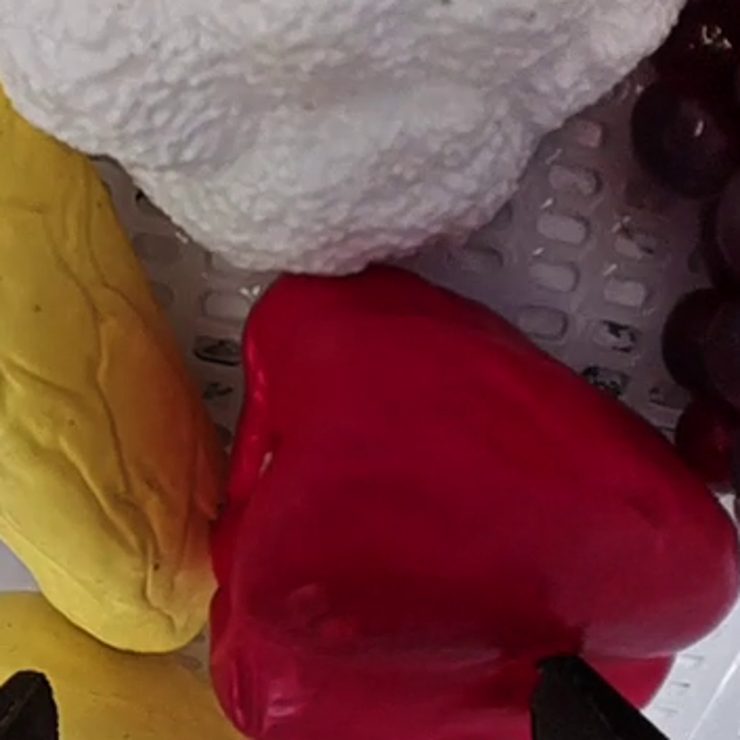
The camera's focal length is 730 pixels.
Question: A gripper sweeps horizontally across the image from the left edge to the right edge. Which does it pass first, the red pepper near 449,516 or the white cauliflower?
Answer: The white cauliflower

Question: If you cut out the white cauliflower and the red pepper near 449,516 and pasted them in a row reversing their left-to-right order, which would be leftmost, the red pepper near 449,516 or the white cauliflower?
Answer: The red pepper

